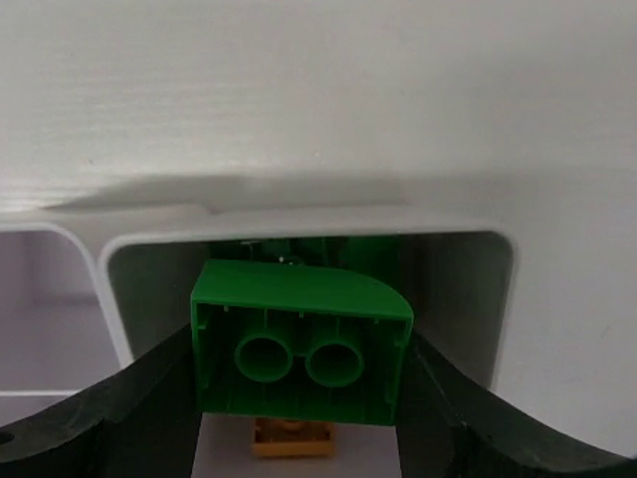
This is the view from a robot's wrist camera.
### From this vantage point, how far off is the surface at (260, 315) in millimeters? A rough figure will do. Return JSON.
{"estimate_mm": 130}

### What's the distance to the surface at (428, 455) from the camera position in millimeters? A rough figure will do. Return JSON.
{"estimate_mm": 97}

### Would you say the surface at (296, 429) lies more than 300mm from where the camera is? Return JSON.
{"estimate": false}

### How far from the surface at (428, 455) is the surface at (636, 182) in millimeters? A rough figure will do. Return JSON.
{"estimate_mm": 209}

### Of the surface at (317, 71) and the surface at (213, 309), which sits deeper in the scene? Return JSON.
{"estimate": "surface at (317, 71)"}

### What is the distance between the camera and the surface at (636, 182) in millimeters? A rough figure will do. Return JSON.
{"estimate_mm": 254}

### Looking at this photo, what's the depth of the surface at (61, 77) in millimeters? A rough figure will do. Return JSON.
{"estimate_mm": 256}

